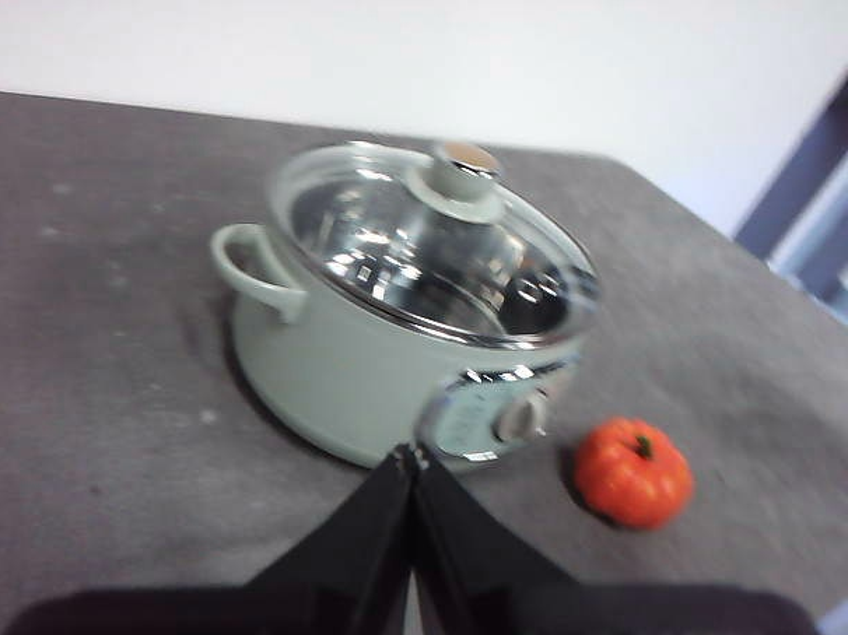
With depth held fixed, what translation aligns the gripper with the orange pumpkin at pixel (x=631, y=474)?
Options: right: 15.4 cm, down: 17.4 cm | left: 15.4 cm, up: 17.4 cm | right: 15.4 cm, up: 17.4 cm | left: 15.4 cm, down: 17.4 cm
right: 15.4 cm, down: 17.4 cm
Tell me how much farther the gripper must advance to line up with the lid at pixel (x=417, y=234).
Options: 58.4 cm | 34.1 cm
34.1 cm
Relative to the gripper, how far over to the left or right is the lid at pixel (x=417, y=234)?
right: 0.5 cm
How far away along the pointing direction is the orange pumpkin at pixel (x=631, y=474) from the gripper fingertips?
Options: 26.8 cm | 42.4 cm
26.8 cm
